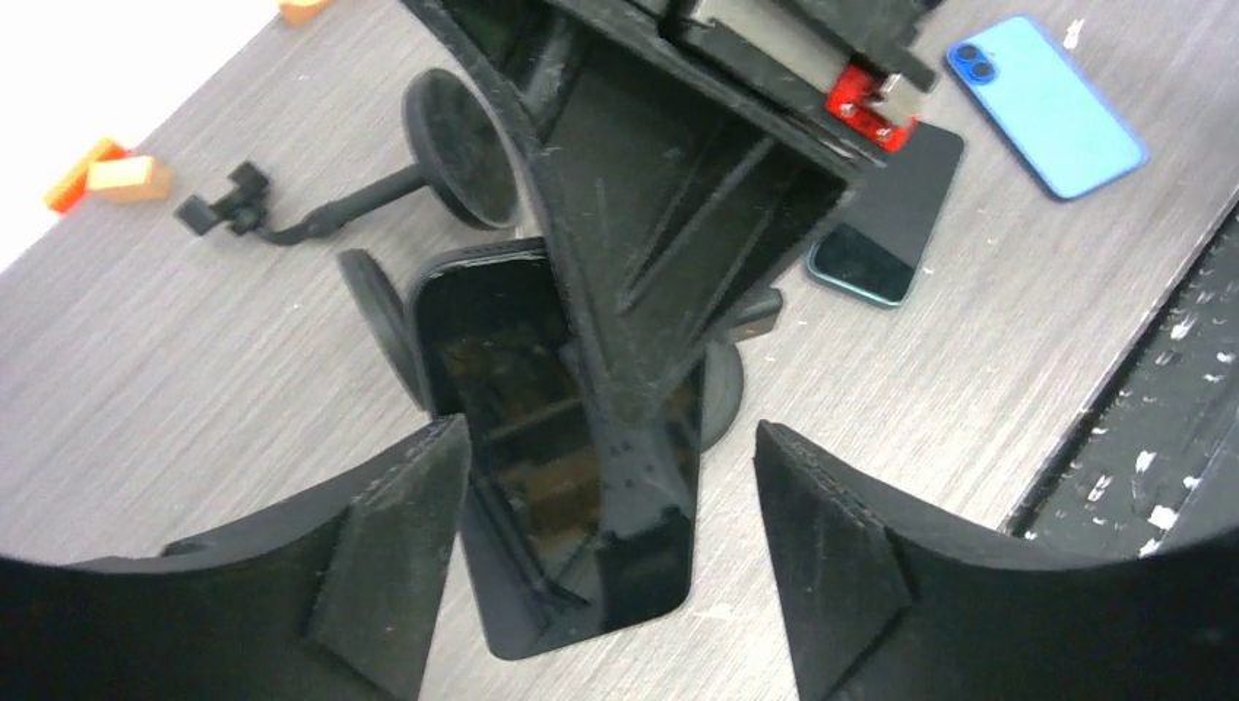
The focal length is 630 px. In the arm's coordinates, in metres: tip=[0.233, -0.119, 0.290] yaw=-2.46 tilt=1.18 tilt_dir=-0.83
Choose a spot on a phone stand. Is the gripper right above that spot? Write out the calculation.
Phone stand: at (462, 167)
Going straight down, the gripper lands at: (616, 442)
Error right in the image ≈ -0.128 m
Error up in the image ≈ 0.215 m
Image right, in the arm's axes = (cos(yaw), sin(yaw)) = (cos(-2.46), sin(-2.46)) = (-0.777, -0.630)
Image up, in the arm's axes = (-sin(yaw), cos(yaw)) = (0.630, -0.777)
Move = error right · image right + error up · image up = -0.128 · (-0.777, -0.630) + 0.215 · (0.630, -0.777) = (0.235, -0.086) m
New position = tip + move = (0.233, -0.119) + (0.235, -0.086) = (0.468, -0.205) m
Length of the move = √(0.235² + (-0.086)²) = 0.250 m
Lined up (within 0.02 m)? 0.250 ≥ 0.02, so no
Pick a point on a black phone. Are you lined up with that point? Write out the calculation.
Black phone: at (862, 262)
Going straight down, the gripper lands at: (616, 442)
Error right in the image ≈ 0.137 m
Error up in the image ≈ 0.164 m
Image right, in the arm's axes = (cos(yaw), sin(yaw)) = (cos(-2.46), sin(-2.46)) = (-0.777, -0.630)
Image up, in the arm's axes = (-sin(yaw), cos(yaw)) = (0.630, -0.777)
Move = error right · image right + error up · image up = 0.137 · (-0.777, -0.630) + 0.164 · (0.630, -0.777) = (-0.003, -0.214) m
New position = tip + move = (0.233, -0.119) + (-0.003, -0.214) = (0.230, -0.333) m
Length of the move = √((-0.003)² + (-0.214)²) = 0.214 m
Lined up (within 0.02 m)? 0.214 ≥ 0.02, so no
